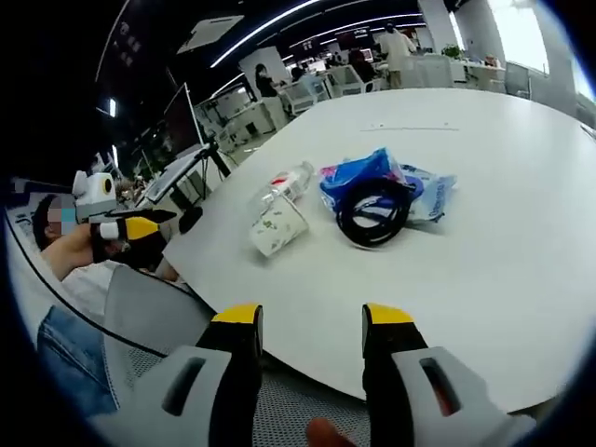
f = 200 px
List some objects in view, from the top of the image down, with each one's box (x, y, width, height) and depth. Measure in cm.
- white office chair: [327, 65, 55, 33], 219.1 cm
- white office chair: [281, 82, 36, 33], 273.0 cm
- black monitor: [164, 83, 41, 72], 57.6 cm
- white office chair: [216, 123, 20, 30], 423.9 cm
- blue plastic package: [319, 148, 137, 75], 25.1 cm
- clear plastic bottle: [249, 161, 66, 63], 36.4 cm
- black cable coil: [336, 178, 75, 70], 27.6 cm
- white paper cup: [250, 195, 58, 62], 28.2 cm

